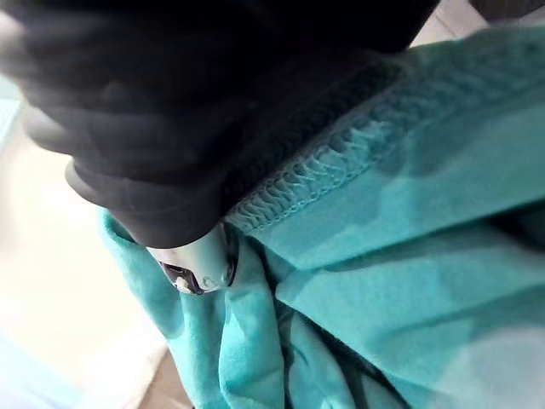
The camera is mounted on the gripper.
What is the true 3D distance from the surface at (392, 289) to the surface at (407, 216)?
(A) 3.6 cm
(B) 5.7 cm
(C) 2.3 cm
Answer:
C
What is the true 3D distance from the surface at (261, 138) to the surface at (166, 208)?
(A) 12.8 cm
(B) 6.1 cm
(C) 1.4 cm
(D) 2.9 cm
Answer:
D
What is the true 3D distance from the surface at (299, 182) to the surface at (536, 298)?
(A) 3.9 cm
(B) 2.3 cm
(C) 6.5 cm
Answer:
C
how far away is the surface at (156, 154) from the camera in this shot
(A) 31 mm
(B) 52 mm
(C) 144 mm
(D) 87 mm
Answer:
B
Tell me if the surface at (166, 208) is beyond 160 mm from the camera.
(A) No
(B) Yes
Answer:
A
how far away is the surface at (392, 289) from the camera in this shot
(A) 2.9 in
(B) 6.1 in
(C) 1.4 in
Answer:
A
